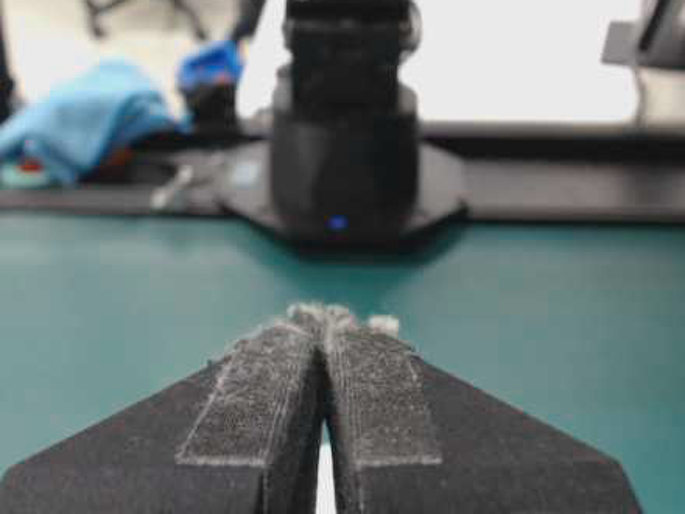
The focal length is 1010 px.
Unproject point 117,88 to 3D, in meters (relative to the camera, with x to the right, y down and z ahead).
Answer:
(-0.188, -0.141, 0.854)

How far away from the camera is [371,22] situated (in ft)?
2.256

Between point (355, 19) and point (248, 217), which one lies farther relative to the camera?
point (248, 217)

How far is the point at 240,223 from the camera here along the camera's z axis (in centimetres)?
81.3

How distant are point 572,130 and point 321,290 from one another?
343 mm

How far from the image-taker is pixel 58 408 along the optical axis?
1.976ft

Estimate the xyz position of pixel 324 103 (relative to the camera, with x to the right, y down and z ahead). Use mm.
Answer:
(-13, -109, 729)

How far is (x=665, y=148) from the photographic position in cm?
92.5

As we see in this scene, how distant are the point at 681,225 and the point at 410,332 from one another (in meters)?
0.277

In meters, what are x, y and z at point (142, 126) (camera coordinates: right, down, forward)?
(-0.170, -0.110, 0.867)

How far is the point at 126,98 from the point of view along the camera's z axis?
849 mm

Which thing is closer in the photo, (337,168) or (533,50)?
(337,168)

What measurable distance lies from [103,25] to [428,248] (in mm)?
2638

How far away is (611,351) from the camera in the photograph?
66.0cm

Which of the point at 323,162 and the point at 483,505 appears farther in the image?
the point at 323,162

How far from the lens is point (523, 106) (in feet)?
3.477

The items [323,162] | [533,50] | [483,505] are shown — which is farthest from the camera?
[533,50]

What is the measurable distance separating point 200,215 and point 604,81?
0.534 metres

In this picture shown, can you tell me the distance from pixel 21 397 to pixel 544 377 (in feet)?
1.060

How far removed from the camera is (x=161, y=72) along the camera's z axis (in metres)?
2.804

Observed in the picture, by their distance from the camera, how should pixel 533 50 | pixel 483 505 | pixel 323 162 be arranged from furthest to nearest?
pixel 533 50 > pixel 323 162 > pixel 483 505

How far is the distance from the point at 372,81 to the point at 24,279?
0.948ft

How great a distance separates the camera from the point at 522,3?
1406 mm
